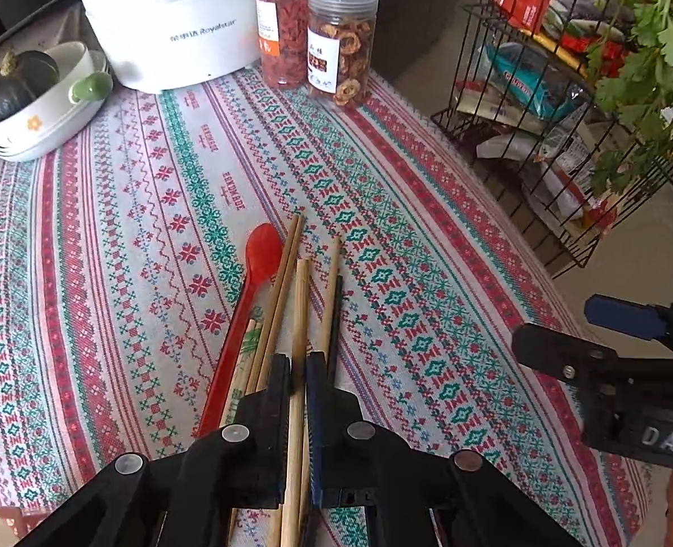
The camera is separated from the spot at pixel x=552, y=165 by 35.5 centimeters.
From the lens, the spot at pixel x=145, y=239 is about 23.9 centimeters away.
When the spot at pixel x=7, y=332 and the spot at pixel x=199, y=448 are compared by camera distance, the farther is the spot at pixel x=7, y=332.
